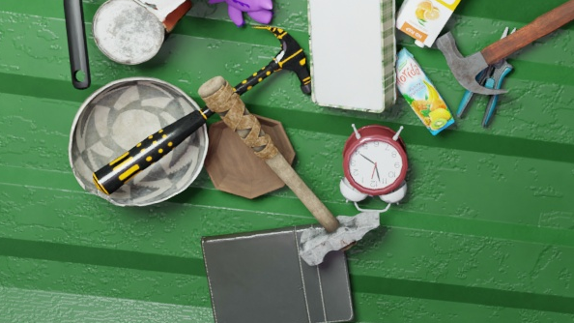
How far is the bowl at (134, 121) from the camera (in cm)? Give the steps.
Edge pixels: (68, 141), (208, 141)
Actual size across the view ≈ 19.0 cm
Apparent size = 208 - 68 = 140 px
Focal length ≈ 890 px
Depth = focal length · actual size / apparent size = 890 · 19.0 / 140 = 120.8 cm
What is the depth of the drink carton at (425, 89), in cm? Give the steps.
Edge pixels: (398, 51), (451, 126)
Actual size across the view ≈ 12.8 cm
Apparent size = √((451 - 398)² + (126 - 51)²) = 92 px
Depth = focal length · actual size / apparent size = 890 · 12.8 / 92 = 123.8 cm
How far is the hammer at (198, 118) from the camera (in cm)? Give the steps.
Edge pixels: (92, 173), (308, 63)
Actual size across the view ≈ 32.0 cm
Apparent size = √((308 - 92)² + (173 - 63)²) = 242 px
Depth = focal length · actual size / apparent size = 890 · 32.0 / 242 = 117.7 cm
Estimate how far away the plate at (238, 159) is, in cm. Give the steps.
Edge pixels: (206, 158), (295, 158)
Actual size across the view ≈ 12.7 cm
Apparent size = 295 - 206 = 89 px
Depth = focal length · actual size / apparent size = 890 · 12.7 / 89 = 127.0 cm
